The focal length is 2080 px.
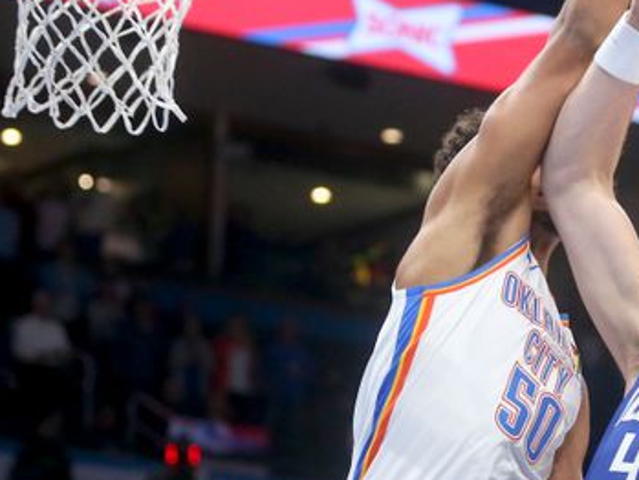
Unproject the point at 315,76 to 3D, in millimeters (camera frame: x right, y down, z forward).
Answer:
(-31, -1408, 17916)

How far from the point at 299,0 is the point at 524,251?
9687 millimetres

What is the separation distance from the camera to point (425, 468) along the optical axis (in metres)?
4.25

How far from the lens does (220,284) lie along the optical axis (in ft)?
57.8

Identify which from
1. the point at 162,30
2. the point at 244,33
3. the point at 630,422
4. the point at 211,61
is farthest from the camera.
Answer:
the point at 211,61

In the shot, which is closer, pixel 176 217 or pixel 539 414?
pixel 539 414

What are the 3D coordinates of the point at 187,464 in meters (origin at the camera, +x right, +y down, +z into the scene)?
(-0.88, 1.50, 13.98)

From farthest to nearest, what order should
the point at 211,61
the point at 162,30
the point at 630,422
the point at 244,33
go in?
the point at 211,61, the point at 244,33, the point at 162,30, the point at 630,422

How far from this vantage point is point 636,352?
4376 mm

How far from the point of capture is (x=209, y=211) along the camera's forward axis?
19509mm

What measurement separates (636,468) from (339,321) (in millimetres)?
13727

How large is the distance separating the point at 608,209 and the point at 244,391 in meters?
11.7

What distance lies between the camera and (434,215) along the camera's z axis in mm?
4435

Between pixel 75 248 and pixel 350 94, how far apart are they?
2.98 meters

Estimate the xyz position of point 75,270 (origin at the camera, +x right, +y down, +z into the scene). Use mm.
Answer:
(-1854, 230, 15971)

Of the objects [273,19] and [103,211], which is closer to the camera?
[273,19]

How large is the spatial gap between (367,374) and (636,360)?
572mm

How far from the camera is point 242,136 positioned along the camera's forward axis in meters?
20.0

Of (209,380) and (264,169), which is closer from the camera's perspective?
(209,380)

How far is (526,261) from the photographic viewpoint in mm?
4443

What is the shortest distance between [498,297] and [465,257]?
4.4 inches

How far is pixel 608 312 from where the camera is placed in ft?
14.4

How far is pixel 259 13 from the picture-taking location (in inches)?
546
